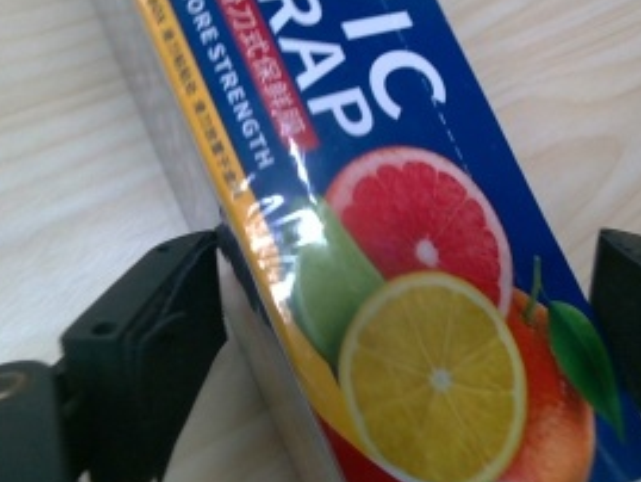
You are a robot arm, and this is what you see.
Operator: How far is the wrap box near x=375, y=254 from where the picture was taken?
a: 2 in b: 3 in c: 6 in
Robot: b
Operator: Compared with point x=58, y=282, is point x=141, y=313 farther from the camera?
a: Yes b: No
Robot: b
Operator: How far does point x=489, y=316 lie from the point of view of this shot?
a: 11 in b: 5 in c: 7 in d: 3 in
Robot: d
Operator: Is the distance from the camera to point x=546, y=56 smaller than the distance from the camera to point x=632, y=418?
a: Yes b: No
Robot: b
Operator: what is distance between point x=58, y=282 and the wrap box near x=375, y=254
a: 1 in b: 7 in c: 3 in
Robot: c
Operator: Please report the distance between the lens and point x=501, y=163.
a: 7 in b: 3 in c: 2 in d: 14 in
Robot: b
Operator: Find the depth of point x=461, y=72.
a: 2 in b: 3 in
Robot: b
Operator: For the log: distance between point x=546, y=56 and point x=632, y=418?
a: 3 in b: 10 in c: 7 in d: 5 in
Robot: d
